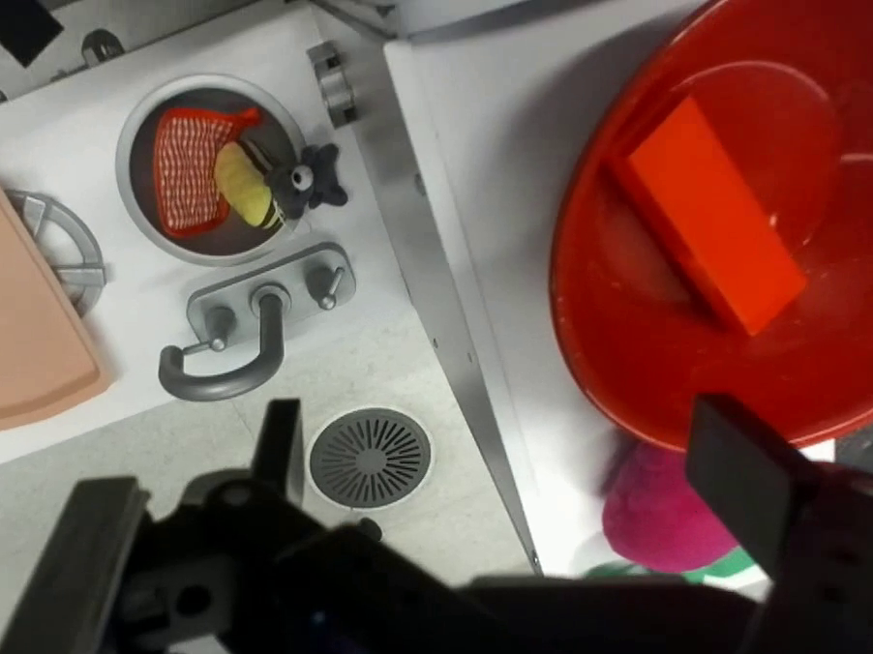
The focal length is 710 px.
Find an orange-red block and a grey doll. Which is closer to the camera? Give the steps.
Orange-red block: pixel (716, 219), depth: about 23.9 cm
Grey doll: pixel (315, 179), depth: about 60.0 cm
Depths: 23.9 < 60.0
Closer to the camera: orange-red block
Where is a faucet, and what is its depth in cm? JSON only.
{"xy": [222, 384], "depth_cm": 52.2}
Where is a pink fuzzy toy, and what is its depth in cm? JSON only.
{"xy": [661, 507], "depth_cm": 27.5}
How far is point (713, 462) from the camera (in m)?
0.15
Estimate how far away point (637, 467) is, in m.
0.28
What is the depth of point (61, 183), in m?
0.59
